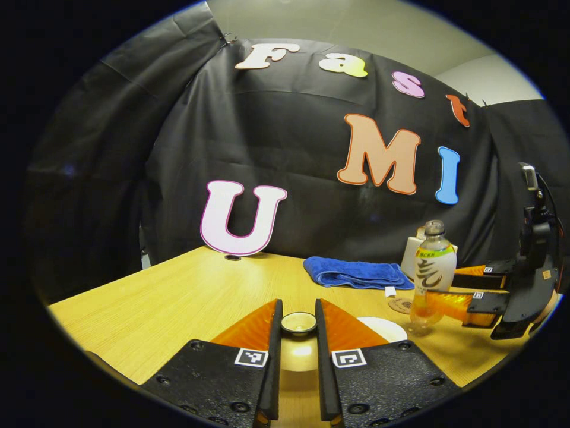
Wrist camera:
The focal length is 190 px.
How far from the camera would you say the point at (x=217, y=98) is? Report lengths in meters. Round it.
It's 0.72 meters away.
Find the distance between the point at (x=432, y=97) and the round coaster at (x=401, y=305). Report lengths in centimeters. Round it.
Looks like 124 centimeters.
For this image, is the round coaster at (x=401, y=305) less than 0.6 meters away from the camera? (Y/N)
Y.
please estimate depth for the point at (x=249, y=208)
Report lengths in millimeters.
It's 772 millimeters away.
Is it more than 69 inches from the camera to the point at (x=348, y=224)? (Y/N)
N.
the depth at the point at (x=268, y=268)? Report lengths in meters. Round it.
I'd estimate 0.57 meters.
